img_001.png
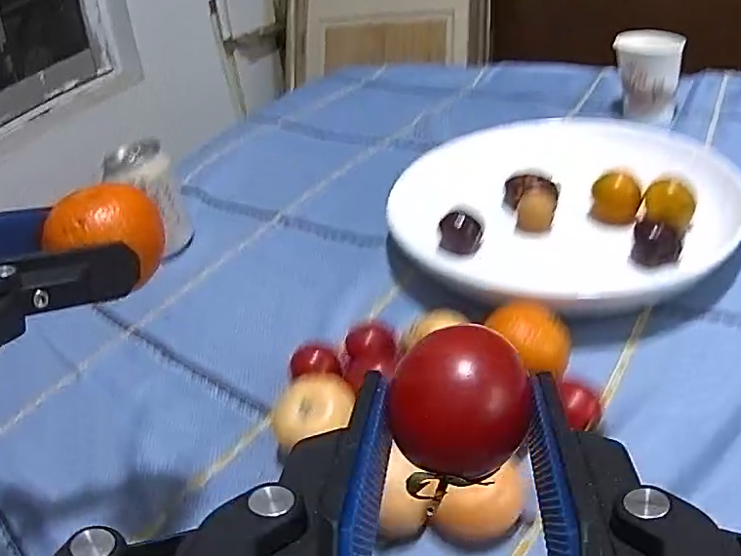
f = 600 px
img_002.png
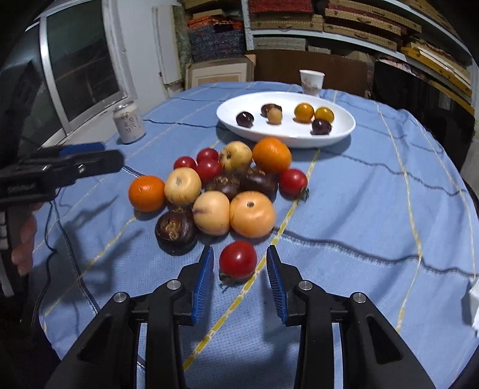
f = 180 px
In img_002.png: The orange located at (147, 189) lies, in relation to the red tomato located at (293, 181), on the left side of it in the image.
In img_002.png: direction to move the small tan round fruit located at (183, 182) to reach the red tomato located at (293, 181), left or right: right
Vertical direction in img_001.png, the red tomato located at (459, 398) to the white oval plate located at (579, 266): up.
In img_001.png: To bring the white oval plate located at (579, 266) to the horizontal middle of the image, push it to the left.
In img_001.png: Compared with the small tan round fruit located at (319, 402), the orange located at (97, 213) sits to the left in the photo.
